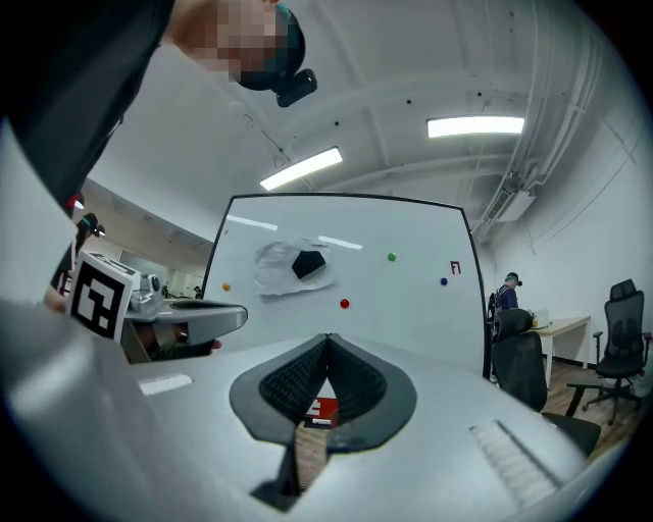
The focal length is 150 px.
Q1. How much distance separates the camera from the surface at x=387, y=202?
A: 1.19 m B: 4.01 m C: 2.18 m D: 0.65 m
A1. D

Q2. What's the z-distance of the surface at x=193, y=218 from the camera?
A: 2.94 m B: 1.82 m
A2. A

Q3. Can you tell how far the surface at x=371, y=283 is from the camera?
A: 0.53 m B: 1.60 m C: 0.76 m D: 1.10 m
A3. A

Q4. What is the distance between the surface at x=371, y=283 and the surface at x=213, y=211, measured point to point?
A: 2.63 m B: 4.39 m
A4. B

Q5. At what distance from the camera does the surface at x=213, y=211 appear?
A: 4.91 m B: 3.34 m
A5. B

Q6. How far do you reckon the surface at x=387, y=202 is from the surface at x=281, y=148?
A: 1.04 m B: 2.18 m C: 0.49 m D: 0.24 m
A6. B

